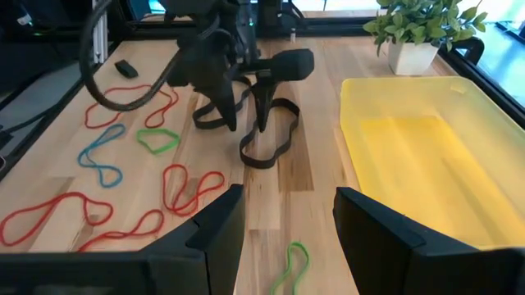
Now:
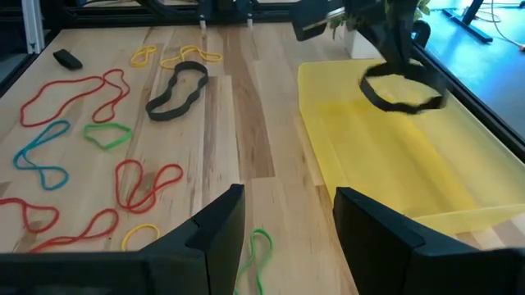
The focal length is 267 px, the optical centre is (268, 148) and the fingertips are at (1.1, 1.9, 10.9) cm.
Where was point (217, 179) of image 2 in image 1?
[257, 189]
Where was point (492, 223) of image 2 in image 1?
out of view
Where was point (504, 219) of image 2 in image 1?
out of view
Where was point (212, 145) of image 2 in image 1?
[253, 156]
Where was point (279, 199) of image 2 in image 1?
[317, 214]
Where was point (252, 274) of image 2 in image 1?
[288, 288]
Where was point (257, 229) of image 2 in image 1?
[295, 242]
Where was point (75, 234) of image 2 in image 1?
[125, 230]
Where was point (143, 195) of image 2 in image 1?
[187, 199]
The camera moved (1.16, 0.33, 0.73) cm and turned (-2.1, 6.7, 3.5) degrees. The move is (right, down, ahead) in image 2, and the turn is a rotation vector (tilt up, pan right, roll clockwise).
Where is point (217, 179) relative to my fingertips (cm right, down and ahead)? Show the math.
Match in image 1: (257, 189)
Lens distortion: small
Without the rotation = (257, 189) rotated by (2.1, -6.7, -3.5) degrees = (228, 181)
Shift in x = 228 − 217 = 11 px
Pixels from centre = 228 − 268 = -40 px
Depth = (focal length × move right − pixels from centre × move ahead) / shift = (267 × 1.16 − (-40) × 0.73) / 11 = (309.72 − (-29.2)) / 11 = 338.92 / 11 = 30.8 cm
Right of the camera = (x − centre x) × depth / focal length = (217 − 268) × 30.8 / 267 = -5.9 cm
Down from the camera = (y − centre y) × depth / focal length = (179 − 148) × 30.8 / 267 = 3.6 cm
From the fingertips = (right, down, depth) − fingertips = (-5.9, 3.6, 30.8) − (1.1, 1.9, 10.9) = (-7.0, 1.7, 19.9) cm
Between the fingers? no
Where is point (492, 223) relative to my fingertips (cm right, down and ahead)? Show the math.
Match in image 1: out of view, so can't triangulate
Estimated depth ≈ 26.0 cm
Right of the camera ≈ 22.1 cm
Down from the camera ≈ 7.4 cm
From the fingertips = (right, down, depth) − fingertips = (22.1, 7.4, 26.0) − (1.1, 1.9, 10.9) = (21.0, 5.5, 15.1) cm
Between the fingers? no
